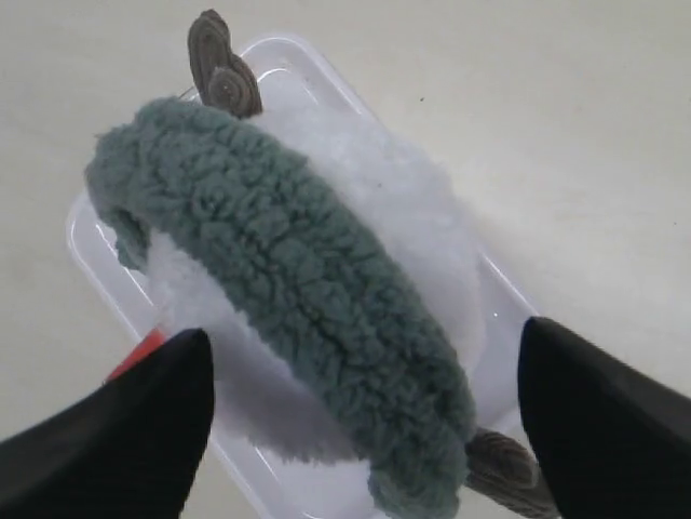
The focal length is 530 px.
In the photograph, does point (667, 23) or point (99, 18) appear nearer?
point (667, 23)

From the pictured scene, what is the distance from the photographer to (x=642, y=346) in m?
0.295

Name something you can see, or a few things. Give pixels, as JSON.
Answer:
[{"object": "white snowman", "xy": [432, 237]}, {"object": "green scarf", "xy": [313, 292]}]

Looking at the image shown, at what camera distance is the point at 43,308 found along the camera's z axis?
348 mm

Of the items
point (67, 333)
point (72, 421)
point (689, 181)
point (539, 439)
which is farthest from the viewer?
point (67, 333)

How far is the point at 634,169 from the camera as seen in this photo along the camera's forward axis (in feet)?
0.980

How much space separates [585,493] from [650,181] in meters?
0.255

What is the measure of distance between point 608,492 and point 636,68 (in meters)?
0.285

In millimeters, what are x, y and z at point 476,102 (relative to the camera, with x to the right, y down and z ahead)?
(78, -80, 314)

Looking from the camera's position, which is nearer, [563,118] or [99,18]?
[563,118]

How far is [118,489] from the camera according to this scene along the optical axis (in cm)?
7.5

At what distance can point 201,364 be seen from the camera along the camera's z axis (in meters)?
0.109

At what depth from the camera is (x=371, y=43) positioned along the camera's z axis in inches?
12.83

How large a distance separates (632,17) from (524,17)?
0.192ft

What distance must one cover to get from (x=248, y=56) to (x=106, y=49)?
0.317ft

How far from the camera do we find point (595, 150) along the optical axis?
302 millimetres

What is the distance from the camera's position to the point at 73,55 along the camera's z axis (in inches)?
13.96

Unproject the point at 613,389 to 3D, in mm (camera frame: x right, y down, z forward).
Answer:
(42, 24, 84)
